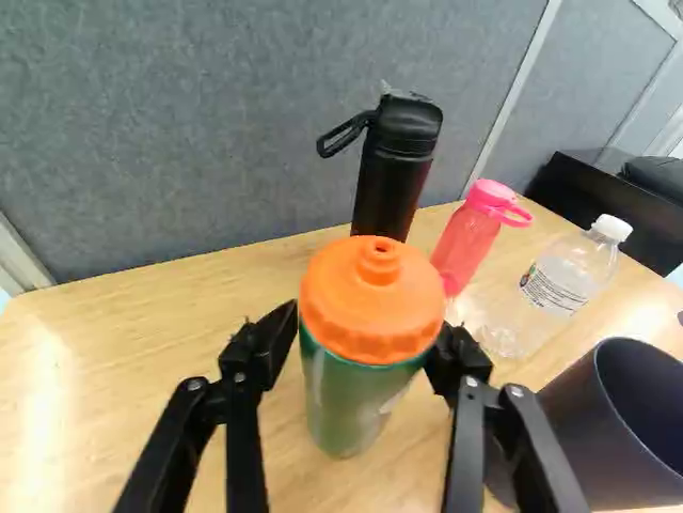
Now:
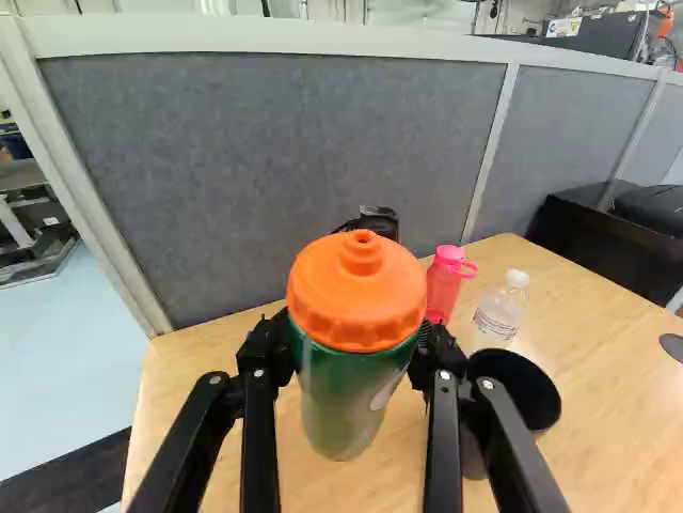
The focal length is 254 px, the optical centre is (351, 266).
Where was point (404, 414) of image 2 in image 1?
[419, 416]
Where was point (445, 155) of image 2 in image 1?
[474, 65]
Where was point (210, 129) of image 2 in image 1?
out of view
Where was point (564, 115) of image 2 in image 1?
[597, 52]
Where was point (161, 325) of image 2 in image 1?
[32, 278]
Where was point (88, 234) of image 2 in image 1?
out of view
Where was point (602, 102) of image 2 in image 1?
[630, 49]
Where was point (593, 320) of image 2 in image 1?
[613, 292]
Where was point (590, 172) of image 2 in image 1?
[594, 134]
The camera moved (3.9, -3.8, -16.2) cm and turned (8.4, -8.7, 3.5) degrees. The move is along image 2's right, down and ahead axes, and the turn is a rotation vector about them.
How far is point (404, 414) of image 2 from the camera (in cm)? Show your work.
Match in image 1: (419, 416)
Lens distortion: small
With the camera's turn undone = (419, 416) rotated by (-8.4, 8.7, -3.5) degrees = (485, 477)
Shift in x = 485 - 404 = 81 px
Pixels from centre = 485 - 351 = 134 px
Depth = (focal length × move right - pixels from centre × move ahead) / shift = (254 × 3.9 - 134 × (-16.2)) / 81 = (990.6 - (-2170.8)) / 81 = 3161.4 / 81 = 39.0 cm
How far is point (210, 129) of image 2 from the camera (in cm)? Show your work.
Match in image 1: out of view, so can't triangulate
Depth ≈ 40.0 cm
